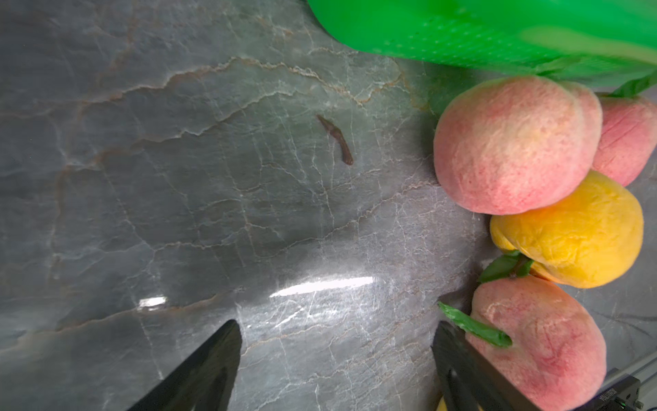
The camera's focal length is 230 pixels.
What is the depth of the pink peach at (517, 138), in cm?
10.8
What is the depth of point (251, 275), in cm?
12.1
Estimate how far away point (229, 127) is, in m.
0.110
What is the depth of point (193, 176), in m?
0.107
